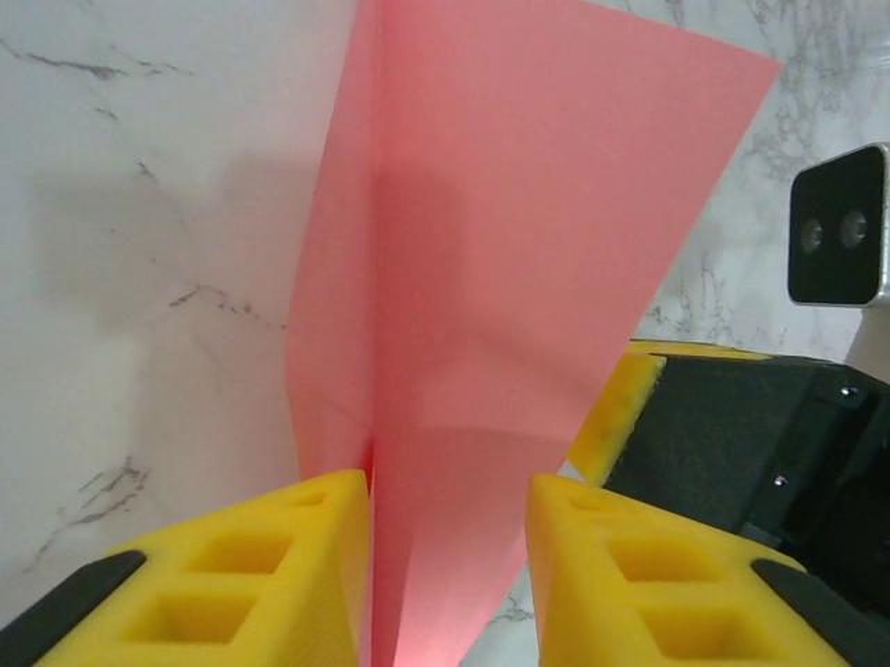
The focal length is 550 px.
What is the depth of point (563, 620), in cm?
7.1
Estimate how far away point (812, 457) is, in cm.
12.7
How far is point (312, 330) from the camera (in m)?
0.118
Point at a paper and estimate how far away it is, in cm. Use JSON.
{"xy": [526, 153], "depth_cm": 12.0}
